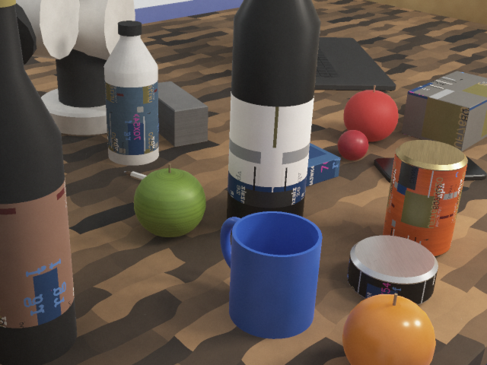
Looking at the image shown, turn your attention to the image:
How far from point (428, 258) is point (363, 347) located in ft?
0.563

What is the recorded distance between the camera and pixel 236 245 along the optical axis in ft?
1.914

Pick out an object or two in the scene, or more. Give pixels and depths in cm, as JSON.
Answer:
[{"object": "bottle", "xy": [132, 99], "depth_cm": 87.1}, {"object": "box", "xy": [448, 110], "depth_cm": 99.5}]

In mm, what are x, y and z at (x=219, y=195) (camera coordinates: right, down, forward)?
(-30, 16, 845)

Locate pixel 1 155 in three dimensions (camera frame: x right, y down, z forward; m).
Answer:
(-0.168, -0.019, 0.472)

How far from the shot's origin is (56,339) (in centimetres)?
55.7

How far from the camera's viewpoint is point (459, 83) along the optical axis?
42.41 inches

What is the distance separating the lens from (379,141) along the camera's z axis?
1.028m

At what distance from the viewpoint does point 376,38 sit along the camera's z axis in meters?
1.610

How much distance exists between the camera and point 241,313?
1.975ft

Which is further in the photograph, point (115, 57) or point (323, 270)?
point (115, 57)

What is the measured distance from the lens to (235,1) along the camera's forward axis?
21.770ft

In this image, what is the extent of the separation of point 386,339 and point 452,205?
23.7 cm

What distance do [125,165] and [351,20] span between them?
3.449ft

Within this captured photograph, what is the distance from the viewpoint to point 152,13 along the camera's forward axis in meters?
6.025

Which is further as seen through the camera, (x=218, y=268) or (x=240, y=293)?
(x=218, y=268)

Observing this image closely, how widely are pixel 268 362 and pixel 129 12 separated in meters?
0.618

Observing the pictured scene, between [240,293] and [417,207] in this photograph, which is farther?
[417,207]
